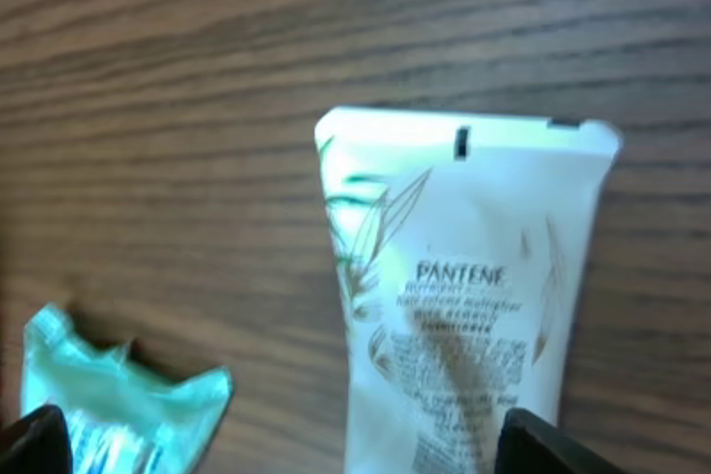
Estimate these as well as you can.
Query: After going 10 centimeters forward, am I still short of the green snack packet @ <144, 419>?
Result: No
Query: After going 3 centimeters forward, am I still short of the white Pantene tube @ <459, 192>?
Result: Yes
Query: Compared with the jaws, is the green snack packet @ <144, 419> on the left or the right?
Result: Left
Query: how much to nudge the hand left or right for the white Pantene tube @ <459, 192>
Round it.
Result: 4 centimeters right
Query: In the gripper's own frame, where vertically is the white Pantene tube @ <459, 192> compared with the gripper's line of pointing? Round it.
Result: 2 centimeters up
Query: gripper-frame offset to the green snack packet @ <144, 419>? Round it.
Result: 5 centimeters left, 7 centimeters down, 8 centimeters forward
